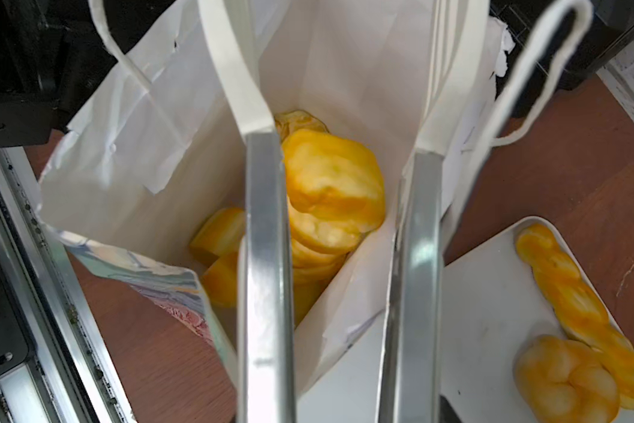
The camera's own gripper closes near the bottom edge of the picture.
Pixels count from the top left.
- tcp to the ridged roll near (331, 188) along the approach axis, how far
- approximately 13.5 cm
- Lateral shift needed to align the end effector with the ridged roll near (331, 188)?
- left 1.0 cm
